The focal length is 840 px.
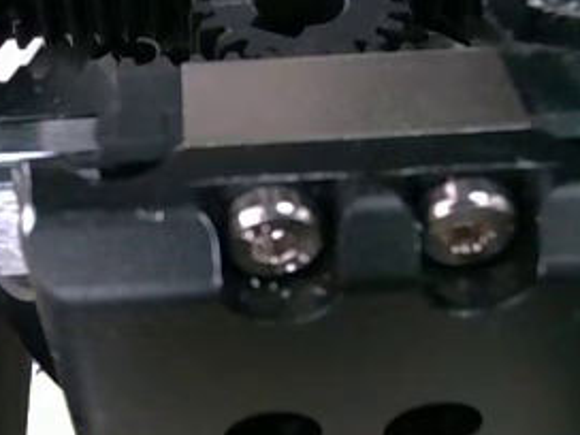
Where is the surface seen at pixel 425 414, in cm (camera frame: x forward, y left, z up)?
(6.2, -0.9, -1.4)

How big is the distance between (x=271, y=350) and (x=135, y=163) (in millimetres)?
14

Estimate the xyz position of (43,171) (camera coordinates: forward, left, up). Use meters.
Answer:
(0.050, 0.015, 0.003)

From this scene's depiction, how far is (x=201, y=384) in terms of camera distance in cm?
5.4

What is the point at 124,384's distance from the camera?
0.053 metres

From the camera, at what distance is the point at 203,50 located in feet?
0.202

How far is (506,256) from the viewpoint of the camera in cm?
5.5

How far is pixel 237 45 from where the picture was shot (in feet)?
0.195

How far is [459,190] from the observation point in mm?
52

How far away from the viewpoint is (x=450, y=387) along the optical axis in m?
0.058

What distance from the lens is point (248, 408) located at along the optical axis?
56 mm

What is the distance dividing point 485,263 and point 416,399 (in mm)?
10

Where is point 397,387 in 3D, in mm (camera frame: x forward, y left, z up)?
(57, -7, -11)

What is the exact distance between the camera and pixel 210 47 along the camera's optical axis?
6.1 centimetres
